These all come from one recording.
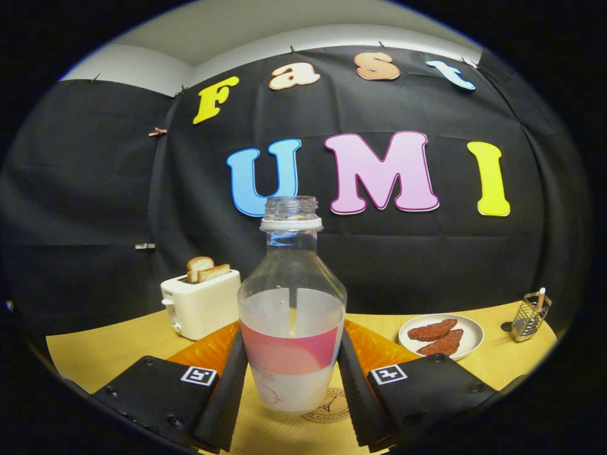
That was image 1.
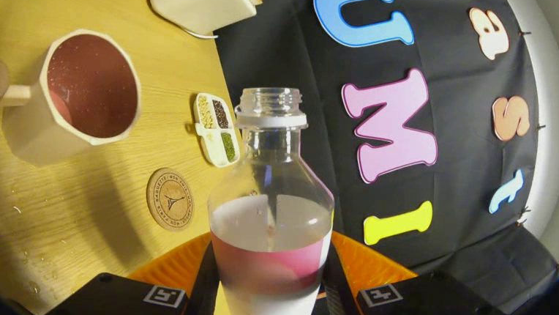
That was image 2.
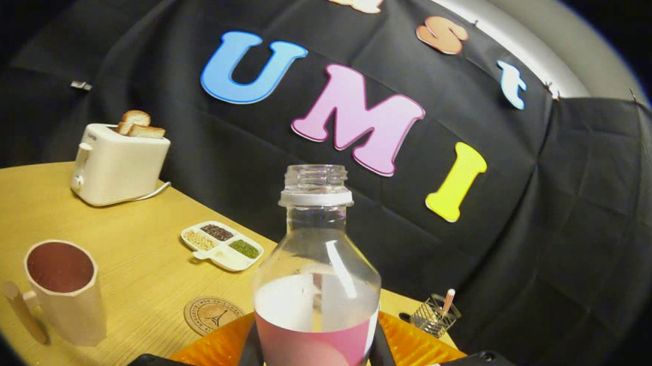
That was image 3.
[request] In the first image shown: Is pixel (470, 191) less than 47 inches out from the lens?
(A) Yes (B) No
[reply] (A) Yes
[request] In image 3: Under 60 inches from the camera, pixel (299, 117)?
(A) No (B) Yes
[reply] (B) Yes
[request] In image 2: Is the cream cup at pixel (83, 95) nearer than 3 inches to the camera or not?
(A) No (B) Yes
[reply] (A) No
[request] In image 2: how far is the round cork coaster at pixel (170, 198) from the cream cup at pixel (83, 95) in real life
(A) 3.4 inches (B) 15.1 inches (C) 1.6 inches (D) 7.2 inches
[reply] (D) 7.2 inches
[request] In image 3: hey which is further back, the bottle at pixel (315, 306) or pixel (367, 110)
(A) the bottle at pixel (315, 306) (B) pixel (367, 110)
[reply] (B) pixel (367, 110)
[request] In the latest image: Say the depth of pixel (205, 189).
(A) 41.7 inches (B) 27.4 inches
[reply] (B) 27.4 inches
